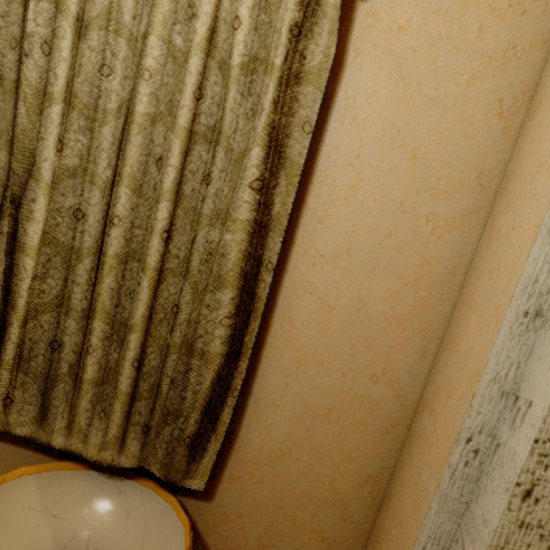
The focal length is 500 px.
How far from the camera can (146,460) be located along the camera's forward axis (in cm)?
173

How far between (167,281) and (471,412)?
104 centimetres

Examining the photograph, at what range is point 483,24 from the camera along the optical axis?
155 cm

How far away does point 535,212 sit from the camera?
1.20 metres

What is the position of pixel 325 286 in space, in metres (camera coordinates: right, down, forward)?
(0.18, 0.04, 1.68)

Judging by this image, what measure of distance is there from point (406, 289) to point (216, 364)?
2.22ft

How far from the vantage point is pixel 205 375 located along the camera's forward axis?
163cm

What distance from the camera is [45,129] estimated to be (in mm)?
1608

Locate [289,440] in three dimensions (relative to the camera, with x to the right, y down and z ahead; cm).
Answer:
(6, 60, 175)

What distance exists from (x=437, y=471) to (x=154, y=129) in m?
1.32

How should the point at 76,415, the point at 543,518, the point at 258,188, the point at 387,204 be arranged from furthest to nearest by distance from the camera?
1. the point at 76,415
2. the point at 387,204
3. the point at 258,188
4. the point at 543,518

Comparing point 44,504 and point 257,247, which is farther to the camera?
point 44,504

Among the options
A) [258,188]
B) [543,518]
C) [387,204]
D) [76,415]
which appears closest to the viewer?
[543,518]

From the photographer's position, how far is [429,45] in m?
1.57

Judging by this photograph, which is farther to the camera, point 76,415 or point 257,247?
point 76,415

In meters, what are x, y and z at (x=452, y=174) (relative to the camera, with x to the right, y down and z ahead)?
(0.57, -0.32, 1.60)

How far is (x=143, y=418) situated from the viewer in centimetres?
173

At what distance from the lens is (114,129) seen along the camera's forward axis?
1.67 m

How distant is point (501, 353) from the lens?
97 cm

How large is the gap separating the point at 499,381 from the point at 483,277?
1.74 ft

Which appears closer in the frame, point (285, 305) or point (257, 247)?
point (257, 247)

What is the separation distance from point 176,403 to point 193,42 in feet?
3.66

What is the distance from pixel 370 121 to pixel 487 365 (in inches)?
35.9
